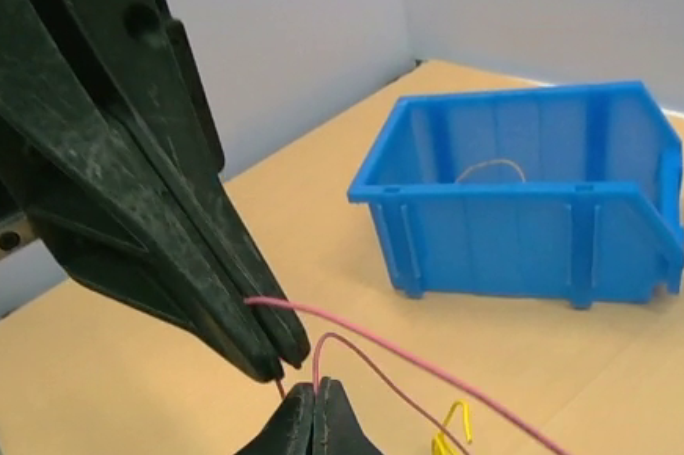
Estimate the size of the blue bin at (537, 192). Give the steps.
True span ≈ 23.6 cm
Edge pixels: (371, 209), (678, 190)
Apparent span = √((678 − 371)² + (209 − 190)²) = 308 px
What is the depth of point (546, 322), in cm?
47.9
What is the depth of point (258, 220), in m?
0.682
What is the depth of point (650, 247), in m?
0.423
